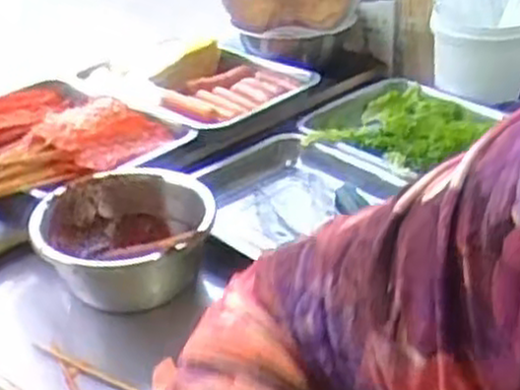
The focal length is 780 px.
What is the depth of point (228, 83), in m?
1.192
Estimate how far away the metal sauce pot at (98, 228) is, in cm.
88.3
